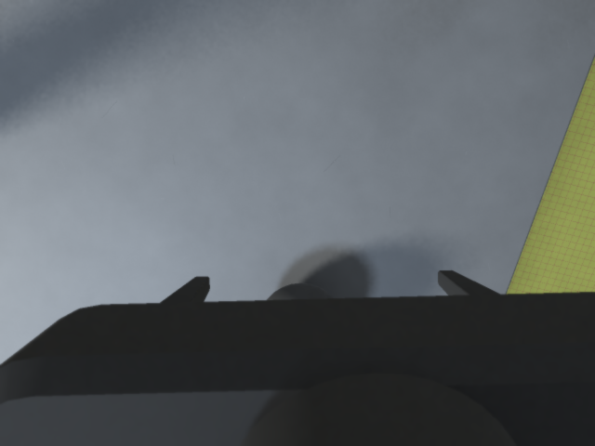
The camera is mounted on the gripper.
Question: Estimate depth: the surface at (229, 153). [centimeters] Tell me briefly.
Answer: 34.4cm, roughly.

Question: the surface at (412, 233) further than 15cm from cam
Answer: yes

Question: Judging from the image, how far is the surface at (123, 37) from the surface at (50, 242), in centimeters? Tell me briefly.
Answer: Roughly 16.8cm.

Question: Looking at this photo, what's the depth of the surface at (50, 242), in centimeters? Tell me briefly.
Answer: The depth is 36.3cm.

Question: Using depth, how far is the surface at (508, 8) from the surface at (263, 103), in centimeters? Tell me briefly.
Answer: Looks like 18.2cm.

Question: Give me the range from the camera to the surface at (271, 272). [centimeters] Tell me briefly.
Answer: 36.6cm, roughly.

